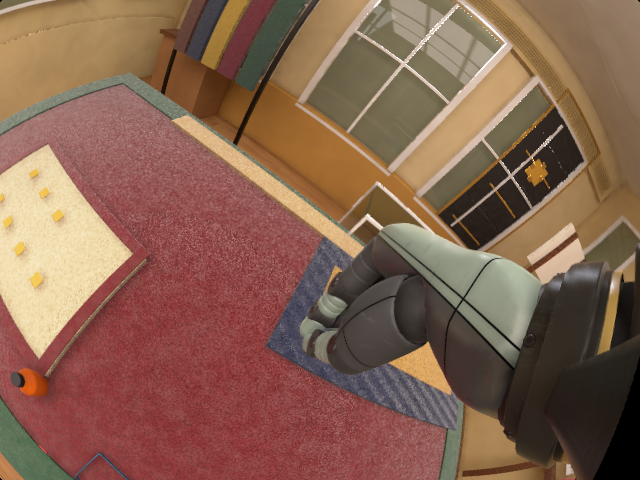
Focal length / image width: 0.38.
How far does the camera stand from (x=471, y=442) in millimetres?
1603

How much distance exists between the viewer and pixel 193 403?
0.46 metres

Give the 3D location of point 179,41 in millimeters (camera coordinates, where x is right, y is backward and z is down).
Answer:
(-1274, -1379, -1800)

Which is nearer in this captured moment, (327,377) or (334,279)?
(334,279)

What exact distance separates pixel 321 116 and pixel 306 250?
1.97 meters

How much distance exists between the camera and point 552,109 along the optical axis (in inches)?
54.45

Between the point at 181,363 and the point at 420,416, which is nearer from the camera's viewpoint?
the point at 181,363

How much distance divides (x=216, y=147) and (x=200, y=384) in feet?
3.31

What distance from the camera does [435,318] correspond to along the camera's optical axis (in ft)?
0.23

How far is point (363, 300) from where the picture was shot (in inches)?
4.00

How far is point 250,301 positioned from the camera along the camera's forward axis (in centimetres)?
73.7

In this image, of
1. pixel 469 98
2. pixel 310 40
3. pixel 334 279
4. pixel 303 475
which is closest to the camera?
pixel 334 279

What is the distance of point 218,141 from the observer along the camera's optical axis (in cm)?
107.3

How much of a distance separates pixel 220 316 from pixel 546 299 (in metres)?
0.74

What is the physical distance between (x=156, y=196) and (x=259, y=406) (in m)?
0.79

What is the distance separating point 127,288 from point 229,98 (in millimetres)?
2794

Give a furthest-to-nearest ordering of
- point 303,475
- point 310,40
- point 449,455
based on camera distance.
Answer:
point 310,40 > point 449,455 > point 303,475

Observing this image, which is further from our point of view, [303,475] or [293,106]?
[293,106]

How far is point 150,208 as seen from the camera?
69.7 cm

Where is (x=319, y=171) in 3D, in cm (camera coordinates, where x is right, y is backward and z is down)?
(-0.6, -275.2, -80.6)

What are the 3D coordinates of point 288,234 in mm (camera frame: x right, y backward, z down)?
(-132, -1003, -23)

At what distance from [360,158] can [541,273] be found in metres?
2.10

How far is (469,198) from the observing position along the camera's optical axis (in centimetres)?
236.0
